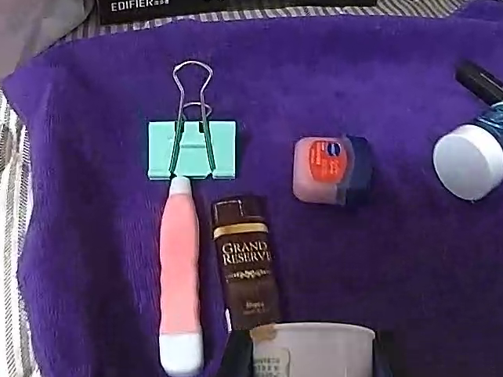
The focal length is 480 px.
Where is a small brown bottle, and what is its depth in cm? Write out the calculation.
Pixel: (244, 261)
Edges: (219, 267), (273, 258)
Apparent span = sqrt((273 - 219)^2 + (267 - 258)^2) = 55 px
Real span ≈ 2.2 cm
Depth = focal length * real span / apparent span = 480 * 2.2 / 55 = 19.2 cm
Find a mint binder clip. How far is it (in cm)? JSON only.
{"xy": [193, 144], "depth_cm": 21.5}
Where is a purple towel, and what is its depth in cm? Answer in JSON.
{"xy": [396, 243], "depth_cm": 21.9}
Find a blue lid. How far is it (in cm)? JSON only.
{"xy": [360, 171], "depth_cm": 21.4}
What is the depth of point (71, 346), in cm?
14.0
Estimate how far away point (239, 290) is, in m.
0.183
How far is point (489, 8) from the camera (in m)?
0.305
